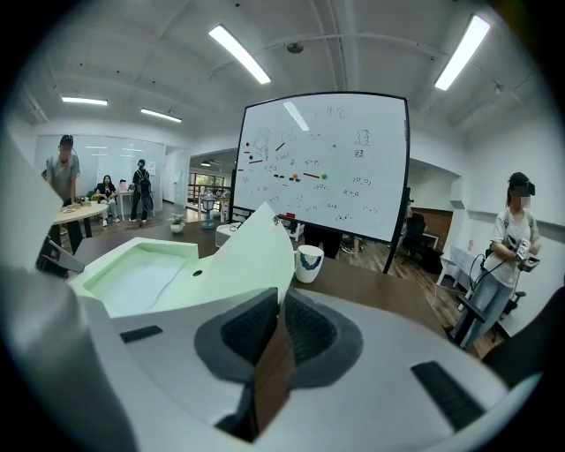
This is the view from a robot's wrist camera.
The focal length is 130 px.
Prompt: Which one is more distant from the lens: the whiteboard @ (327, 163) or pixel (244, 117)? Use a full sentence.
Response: In this photo, of the whiteboard @ (327, 163) and pixel (244, 117), the more distant one is pixel (244, 117).

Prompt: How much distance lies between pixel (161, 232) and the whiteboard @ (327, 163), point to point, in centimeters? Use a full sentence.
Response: The actual distance between pixel (161, 232) and the whiteboard @ (327, 163) is close to 95.1 centimeters.

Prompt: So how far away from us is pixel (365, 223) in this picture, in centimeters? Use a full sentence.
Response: The range from the camera to pixel (365, 223) is 66.1 centimeters.

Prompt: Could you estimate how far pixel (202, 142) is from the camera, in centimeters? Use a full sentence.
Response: From where the picture was taken, pixel (202, 142) is about 392.4 centimeters away.

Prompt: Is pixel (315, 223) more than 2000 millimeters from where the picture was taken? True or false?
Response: False.

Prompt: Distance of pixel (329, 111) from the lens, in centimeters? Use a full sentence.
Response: From the viewpoint of this photo, pixel (329, 111) is 64.9 centimeters away.

